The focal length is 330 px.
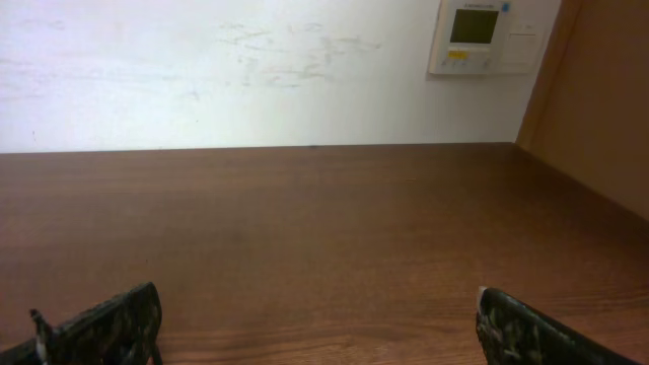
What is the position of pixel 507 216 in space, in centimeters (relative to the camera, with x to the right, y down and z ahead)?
(26.0, 4.9, 45.8)

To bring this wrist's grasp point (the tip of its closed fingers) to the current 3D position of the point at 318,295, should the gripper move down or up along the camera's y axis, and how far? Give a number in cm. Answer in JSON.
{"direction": "down", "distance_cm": 7.6}

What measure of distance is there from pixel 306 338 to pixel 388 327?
7.3 centimetres

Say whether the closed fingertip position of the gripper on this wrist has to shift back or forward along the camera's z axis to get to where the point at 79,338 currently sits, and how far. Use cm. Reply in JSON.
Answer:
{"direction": "back", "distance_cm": 3.0}

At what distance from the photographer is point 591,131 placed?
22.06 inches

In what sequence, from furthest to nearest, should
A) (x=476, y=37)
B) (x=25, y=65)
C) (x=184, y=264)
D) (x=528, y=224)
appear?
(x=476, y=37) > (x=25, y=65) > (x=528, y=224) > (x=184, y=264)

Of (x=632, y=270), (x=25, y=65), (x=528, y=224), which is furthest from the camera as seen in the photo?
(x=25, y=65)

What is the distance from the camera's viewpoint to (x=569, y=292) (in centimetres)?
33.7

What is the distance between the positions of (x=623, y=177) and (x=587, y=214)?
0.10 meters

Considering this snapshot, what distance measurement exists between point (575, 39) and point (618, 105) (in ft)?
0.52

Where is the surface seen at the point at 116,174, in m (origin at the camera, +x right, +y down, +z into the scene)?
(-0.318, -0.010, 0.505)

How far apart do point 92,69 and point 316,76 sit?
14.16 inches

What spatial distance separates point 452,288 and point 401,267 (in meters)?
0.06

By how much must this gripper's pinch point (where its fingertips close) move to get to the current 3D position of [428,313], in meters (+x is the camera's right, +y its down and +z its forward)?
(0.100, 0.089, 0.210)

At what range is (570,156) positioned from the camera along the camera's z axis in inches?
23.55

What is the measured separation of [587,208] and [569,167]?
5.54 inches

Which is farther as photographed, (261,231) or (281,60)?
(281,60)

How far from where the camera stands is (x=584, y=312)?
31.5 centimetres

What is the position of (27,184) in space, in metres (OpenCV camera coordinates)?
(-0.422, 0.004, 0.468)

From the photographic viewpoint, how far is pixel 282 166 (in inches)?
22.02

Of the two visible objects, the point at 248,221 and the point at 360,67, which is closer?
the point at 248,221

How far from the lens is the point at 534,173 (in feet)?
1.93

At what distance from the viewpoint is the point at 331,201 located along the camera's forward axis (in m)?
0.47

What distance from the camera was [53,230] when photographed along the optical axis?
1.253 ft

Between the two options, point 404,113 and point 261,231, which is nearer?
point 261,231

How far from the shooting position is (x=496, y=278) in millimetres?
351

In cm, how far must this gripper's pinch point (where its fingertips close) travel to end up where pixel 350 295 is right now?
24.0
